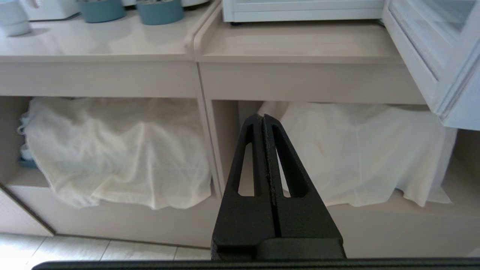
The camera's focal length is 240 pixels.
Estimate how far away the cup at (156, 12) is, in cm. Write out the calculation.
True span ≈ 11.3 cm
Endpoints: (138, 12), (183, 12)
Apparent span = 183 - 138 = 45 px
Distance from the camera = focal length * true span / apparent span = 240 * 11.3 / 45 = 60.3 cm
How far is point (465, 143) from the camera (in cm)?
85.5
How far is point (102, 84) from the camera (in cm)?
54.6
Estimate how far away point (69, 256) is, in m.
1.071
